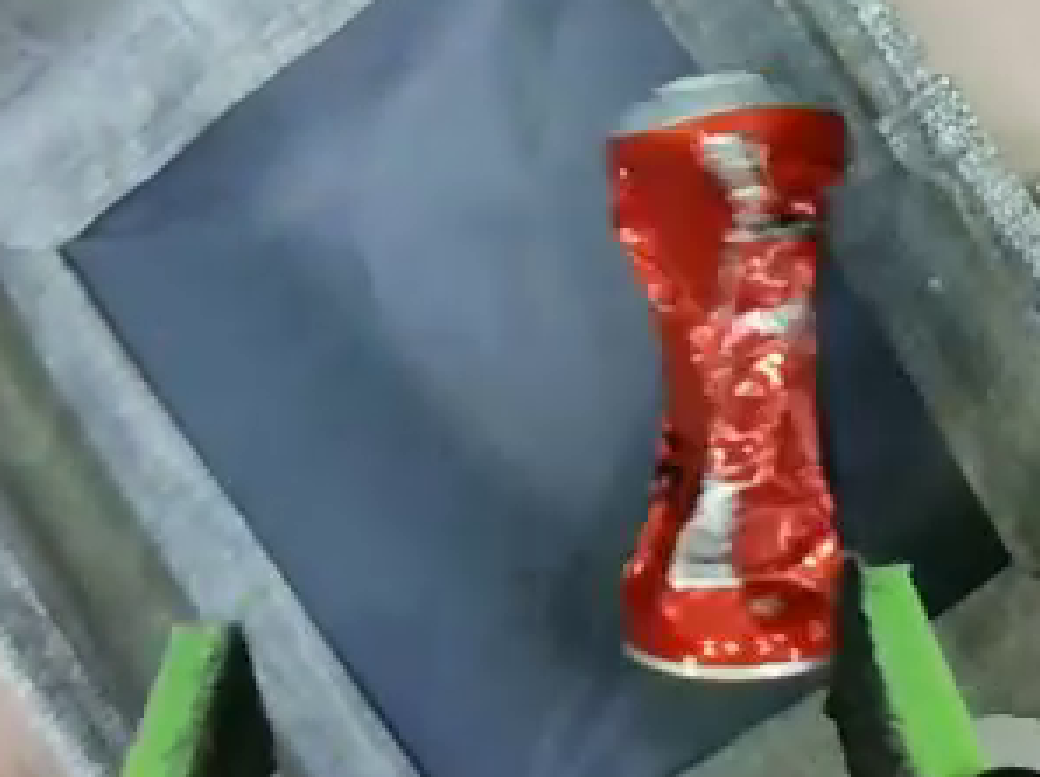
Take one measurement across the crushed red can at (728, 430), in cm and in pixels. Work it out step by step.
True size ≈ 12.4 cm
Edges: (728, 75), (728, 677)
Size in pixels = 677 − 75 = 602 px
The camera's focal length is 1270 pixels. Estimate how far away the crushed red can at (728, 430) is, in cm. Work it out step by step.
Depth = focal length × true size / size in pixels = 1270 × 12.4 / 602 = 26.2 cm
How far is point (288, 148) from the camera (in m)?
0.31
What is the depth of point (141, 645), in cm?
29.5
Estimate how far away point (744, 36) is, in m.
0.28
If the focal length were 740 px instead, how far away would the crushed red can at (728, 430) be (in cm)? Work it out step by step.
Depth = focal length × true size / size in pixels = 740 × 12.4 / 602 = 15.2 cm
